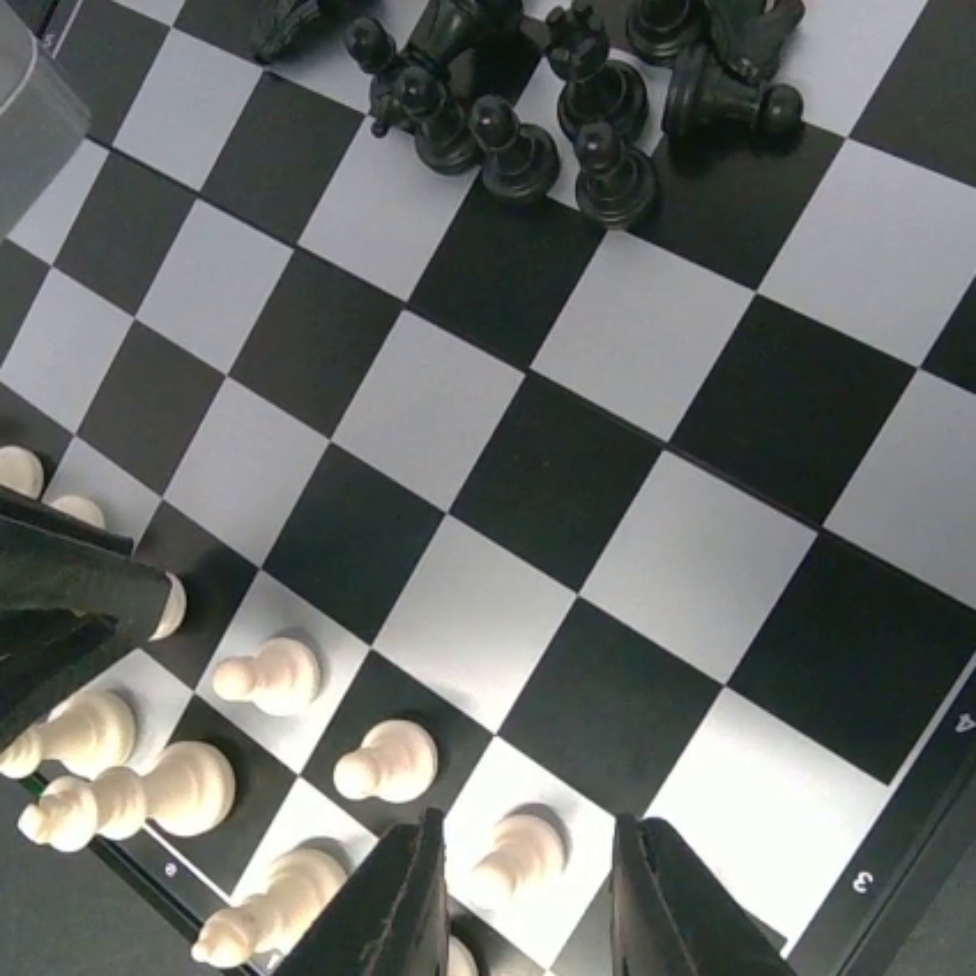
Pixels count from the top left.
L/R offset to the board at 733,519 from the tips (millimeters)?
right 37 mm
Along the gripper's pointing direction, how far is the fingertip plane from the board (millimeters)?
around 78 mm
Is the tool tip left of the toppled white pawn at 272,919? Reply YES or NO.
NO
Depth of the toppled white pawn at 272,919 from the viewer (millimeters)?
around 163 mm
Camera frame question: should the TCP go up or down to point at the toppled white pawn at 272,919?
down
